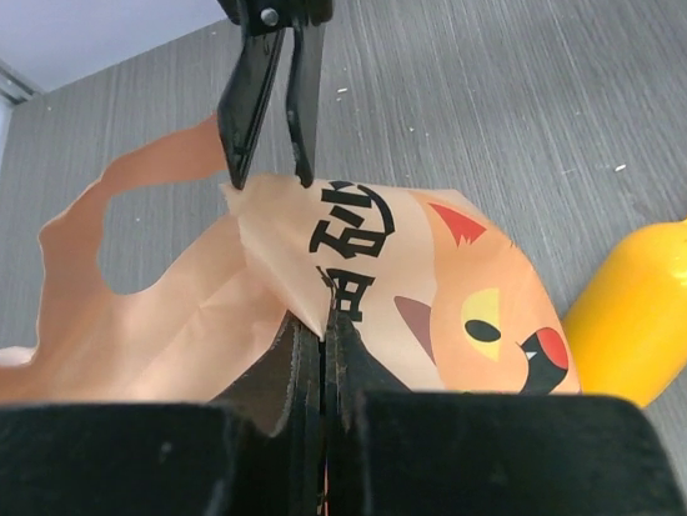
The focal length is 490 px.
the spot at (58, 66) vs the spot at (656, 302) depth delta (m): 0.32
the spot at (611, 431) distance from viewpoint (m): 0.03
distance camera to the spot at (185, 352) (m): 0.14
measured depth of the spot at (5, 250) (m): 0.46
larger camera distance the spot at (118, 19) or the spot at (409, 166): spot at (118, 19)
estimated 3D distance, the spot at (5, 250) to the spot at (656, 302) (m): 0.53
